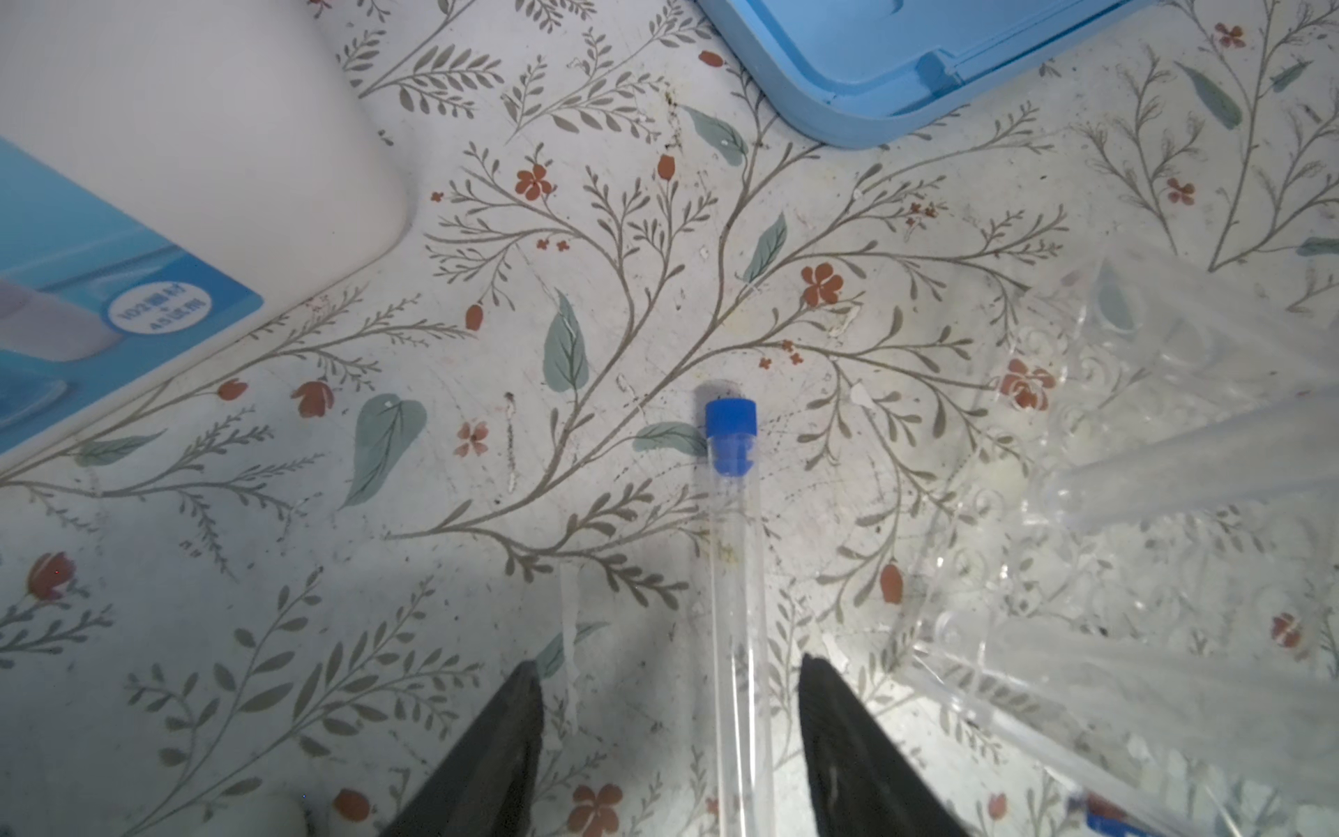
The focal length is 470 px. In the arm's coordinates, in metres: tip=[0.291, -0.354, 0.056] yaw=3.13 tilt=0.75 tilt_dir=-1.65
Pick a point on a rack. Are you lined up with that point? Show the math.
Rack: pixel (1160, 543)
Spot straight below the gripper: (657, 653)
Offset right in the image ~ 0.160 m
Offset up in the image ~ 0.028 m
Image right, in the arm's axes = (cos(yaw), sin(yaw)) = (cos(3.13), sin(3.13)) = (-1.000, 0.012)
Image up, in the arm's axes = (-sin(yaw), cos(yaw)) = (-0.012, -1.000)
Move = offset right * image right + offset up * image up = 0.160 * (-1.000, 0.012) + 0.028 * (-0.012, -1.000) = (-0.160, -0.026) m
Target = tip + move = (0.291, -0.354) + (-0.160, -0.026) = (0.131, -0.380) m
Distance to move = sqrt((-0.160)**2 + (-0.026)**2) = 0.162 m
Lined up (within 0.02 m)? 0.162 >= 0.02, so no
